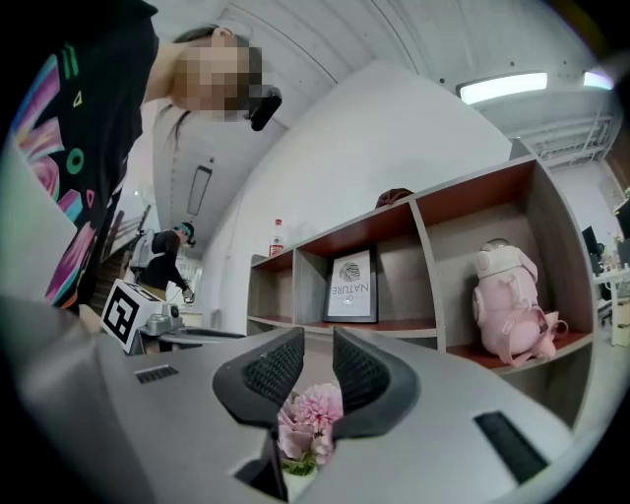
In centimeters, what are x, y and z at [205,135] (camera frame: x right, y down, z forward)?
(-113.7, -118.0, 106.6)

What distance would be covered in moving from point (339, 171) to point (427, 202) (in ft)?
1.343

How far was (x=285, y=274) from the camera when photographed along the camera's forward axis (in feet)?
2.104

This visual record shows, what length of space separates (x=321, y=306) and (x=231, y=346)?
0.393 meters

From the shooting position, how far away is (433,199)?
0.221 meters

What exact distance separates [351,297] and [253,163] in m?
1.774

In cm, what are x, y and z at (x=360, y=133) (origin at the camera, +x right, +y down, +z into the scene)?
(18.4, -50.1, 52.1)

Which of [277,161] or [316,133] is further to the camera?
[277,161]

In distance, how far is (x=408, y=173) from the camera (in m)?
0.359

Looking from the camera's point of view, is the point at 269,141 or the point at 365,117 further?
the point at 269,141

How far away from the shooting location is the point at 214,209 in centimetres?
209.5

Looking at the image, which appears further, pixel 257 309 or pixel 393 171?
pixel 257 309

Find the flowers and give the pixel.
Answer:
(313,408)

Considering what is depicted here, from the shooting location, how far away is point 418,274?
30.4cm

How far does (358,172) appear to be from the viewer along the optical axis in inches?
18.97

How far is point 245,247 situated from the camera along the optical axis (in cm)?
103.7

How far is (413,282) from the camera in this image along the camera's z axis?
30.8 centimetres

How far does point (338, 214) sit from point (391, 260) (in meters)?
0.240
